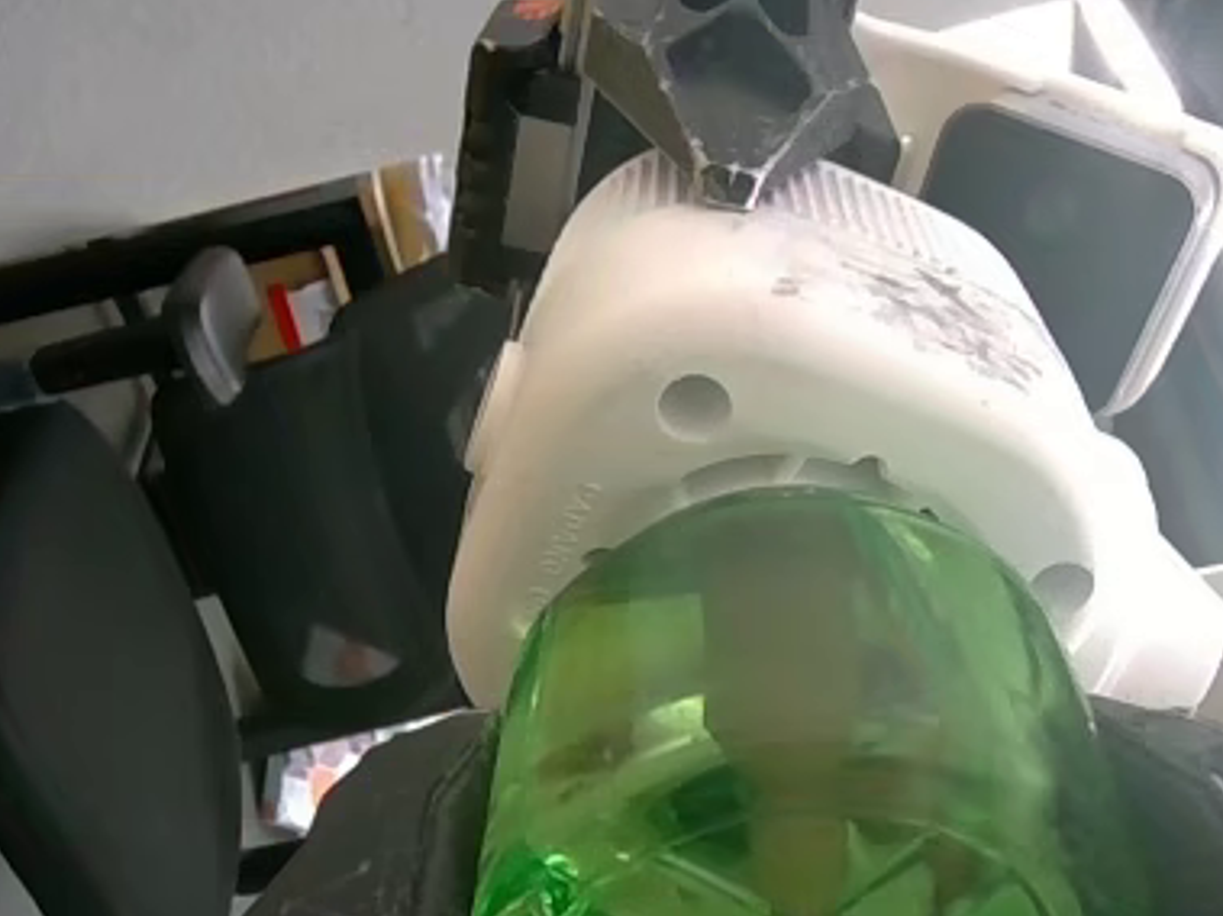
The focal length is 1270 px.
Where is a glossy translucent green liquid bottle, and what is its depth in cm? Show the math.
Position in the image: (814, 904)
Edge pixels: (496, 784), (1138, 875)
Size in pixels = sqrt((1138 - 496)^2 + (875 - 784)^2) = 648 px
Actual size: about 4.0 cm
Depth = focal length * actual size / size in pixels = 1270 * 4.0 / 648 = 7.8 cm
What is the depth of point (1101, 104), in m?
0.170
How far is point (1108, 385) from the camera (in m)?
0.191
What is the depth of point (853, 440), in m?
0.094
